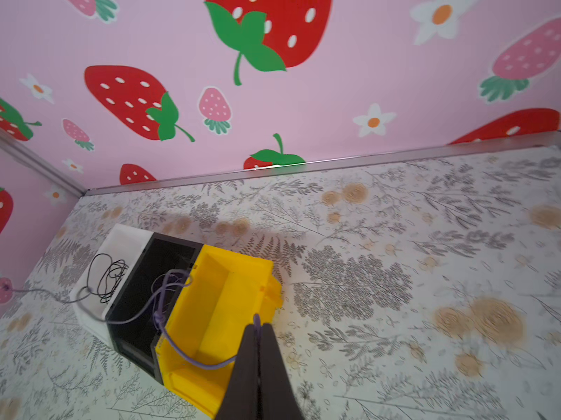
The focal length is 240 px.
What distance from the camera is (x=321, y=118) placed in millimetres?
423

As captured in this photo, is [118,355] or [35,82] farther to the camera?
[35,82]

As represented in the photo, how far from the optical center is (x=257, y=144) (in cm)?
49.2

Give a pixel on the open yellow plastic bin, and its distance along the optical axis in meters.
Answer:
[229, 291], 0.387 meters

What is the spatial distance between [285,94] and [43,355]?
0.673 metres

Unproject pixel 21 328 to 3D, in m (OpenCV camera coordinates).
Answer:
(-0.604, 0.258, 0.498)

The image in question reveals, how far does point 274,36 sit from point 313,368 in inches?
16.47

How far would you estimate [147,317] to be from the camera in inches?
15.75

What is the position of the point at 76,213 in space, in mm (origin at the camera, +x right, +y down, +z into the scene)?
(-639, 11, 679)

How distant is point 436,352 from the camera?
0.279 meters

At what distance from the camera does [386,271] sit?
337mm

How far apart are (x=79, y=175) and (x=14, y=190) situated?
15.9 cm

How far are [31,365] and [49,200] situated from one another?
474 mm

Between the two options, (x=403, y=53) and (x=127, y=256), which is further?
(x=127, y=256)

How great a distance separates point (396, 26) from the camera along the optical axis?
30.3 centimetres

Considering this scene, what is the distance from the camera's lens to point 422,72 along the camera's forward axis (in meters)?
0.341

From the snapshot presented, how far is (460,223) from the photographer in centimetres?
34.3

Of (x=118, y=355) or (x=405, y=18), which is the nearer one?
(x=405, y=18)
